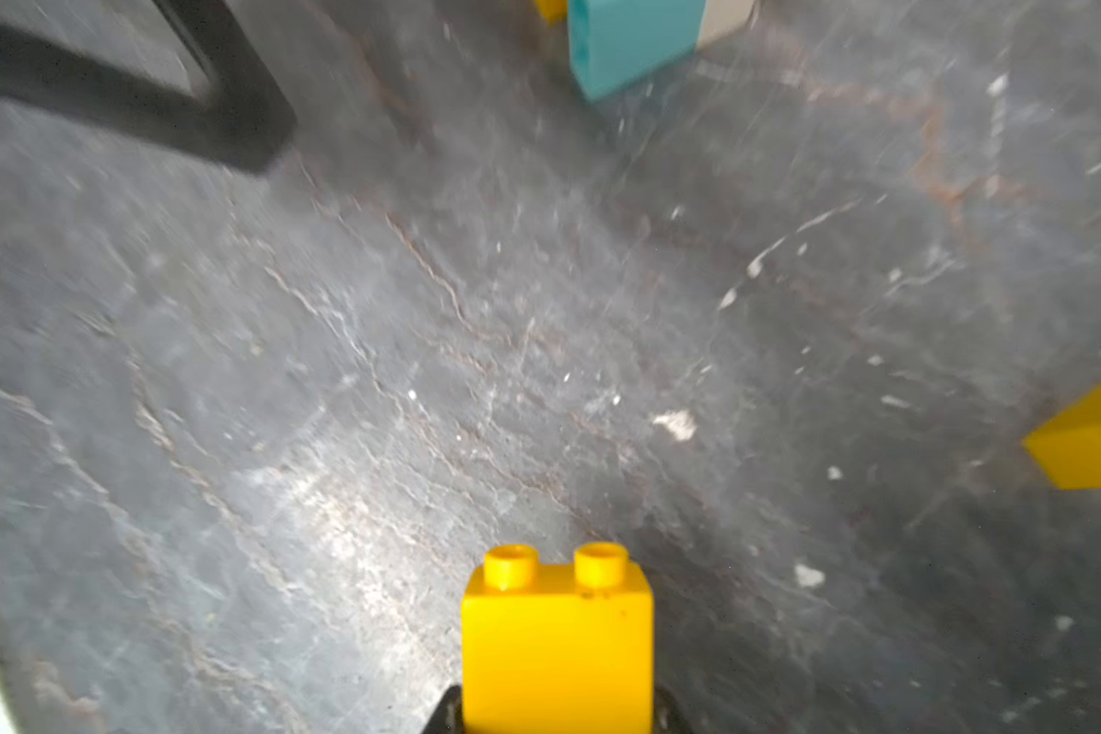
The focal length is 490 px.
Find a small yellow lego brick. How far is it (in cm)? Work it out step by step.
Position in the image: (555, 625)
Endpoints: (463, 688), (653, 685)
Size in pixels = sqrt((653 - 463)^2 + (688 - 685)^2) = 190 px
Real size: about 3.1 cm
Distance = focal length * real size / size in pixels = 490 * 3.1 / 190 = 8.0 cm
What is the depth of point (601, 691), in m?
0.081
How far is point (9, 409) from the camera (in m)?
0.151
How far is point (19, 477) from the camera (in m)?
0.148
